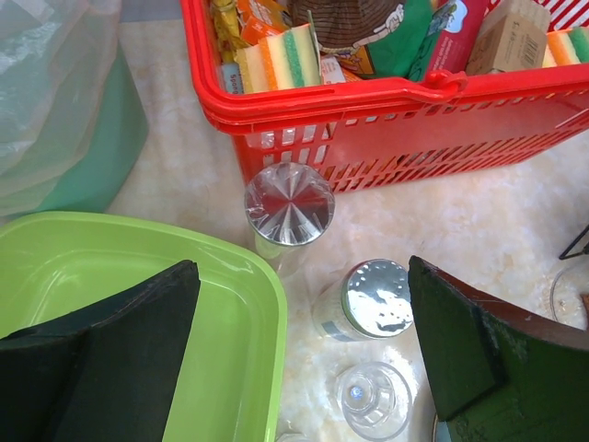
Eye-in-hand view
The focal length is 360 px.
**What direction, left or right, puts the gripper in line with the red basket at pixel [387, 131]?**
right

**what's the forward distance to the red basket at pixel [387, 131] from the fingertips along the gripper's axis**
15.8 centimetres

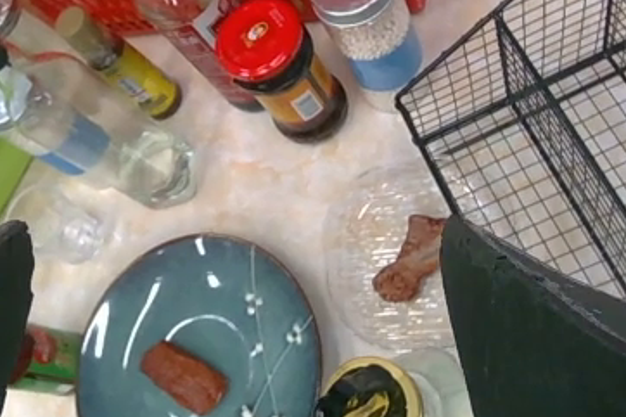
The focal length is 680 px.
**What direction, left or right, puts the gripper in line with the red-lidded jar at pixel [265, 47]?**
right

**what's the forward distance to the red-lidded jar at pixel [265, 47] from the fingertips along the gripper's axis**
27.5 centimetres

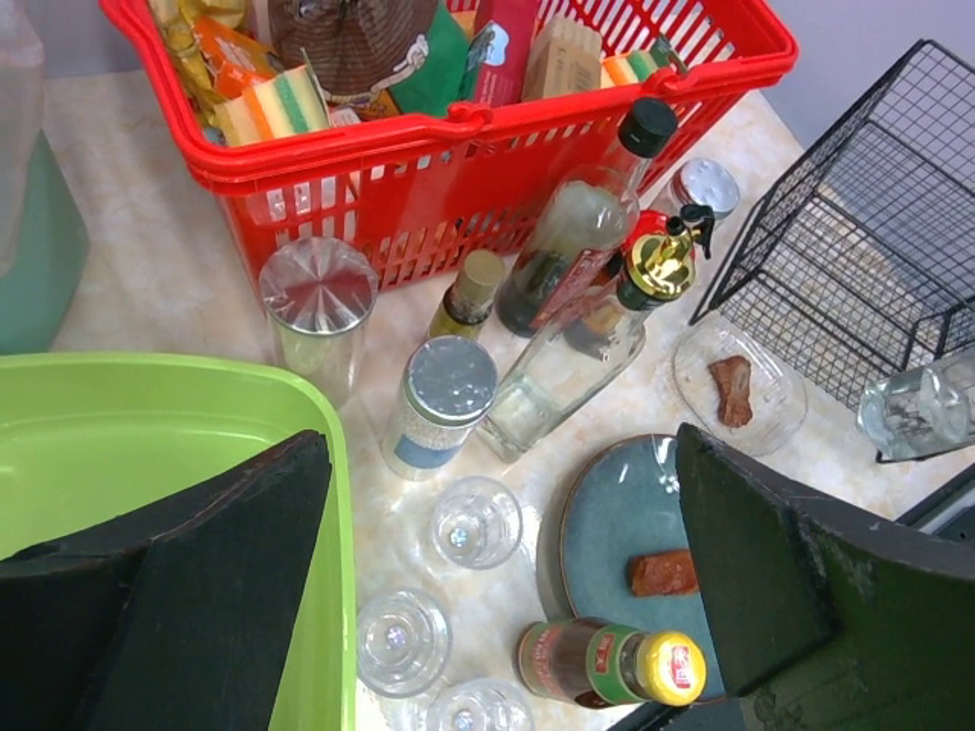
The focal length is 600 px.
**What direction, left or right, puts the gripper in line with the lime-green tray at pixel [107, 433]?**
left

**what's the forward distance to the lime-green tray at pixel [107, 433] from the fingertips along the gripper's axis**
15.3 centimetres

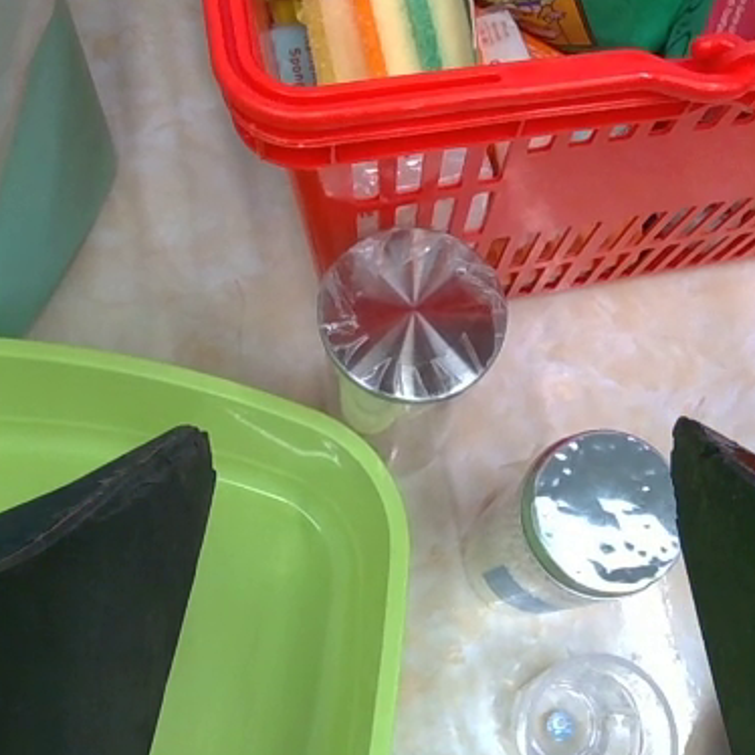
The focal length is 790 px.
**What direction, left or right, puts the gripper in line with the red basket at pixel [594, 168]?**
right

**what's the forward distance to the red basket at pixel [594, 168] from the fingertips along the gripper's axis**
16.2 centimetres

